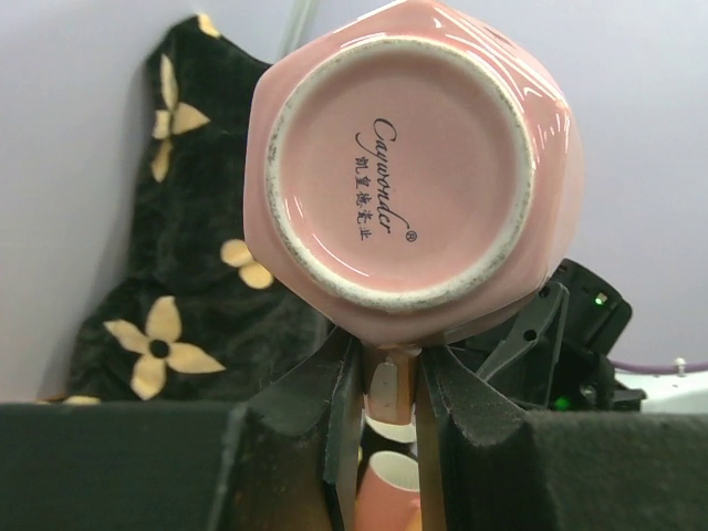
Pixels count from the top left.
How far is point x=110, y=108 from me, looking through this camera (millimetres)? around 657 mm
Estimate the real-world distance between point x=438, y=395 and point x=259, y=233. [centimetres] around 4.6 cm
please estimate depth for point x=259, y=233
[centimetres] around 9.4 cm
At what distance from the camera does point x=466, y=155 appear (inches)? around 3.3 in
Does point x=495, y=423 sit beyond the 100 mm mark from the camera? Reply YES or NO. NO
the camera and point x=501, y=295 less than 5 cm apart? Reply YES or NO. NO
